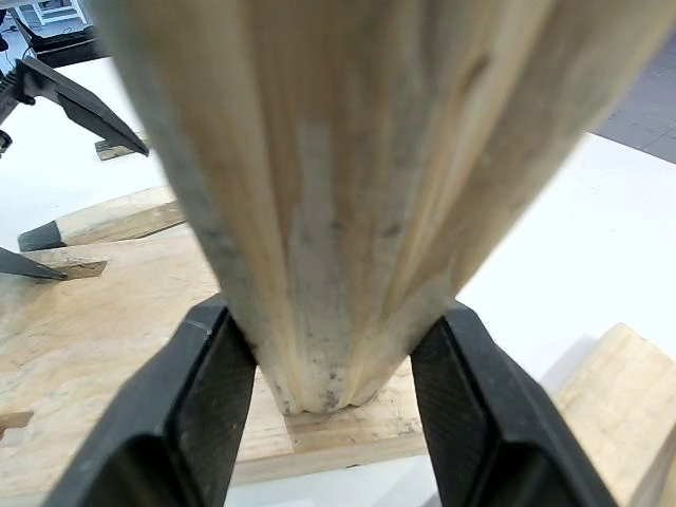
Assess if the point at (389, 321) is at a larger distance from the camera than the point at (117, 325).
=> No.
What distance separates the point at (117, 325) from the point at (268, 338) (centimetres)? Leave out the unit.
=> 11.4
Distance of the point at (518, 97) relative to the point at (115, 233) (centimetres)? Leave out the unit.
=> 24.6
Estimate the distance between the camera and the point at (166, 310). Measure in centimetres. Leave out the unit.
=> 14.5
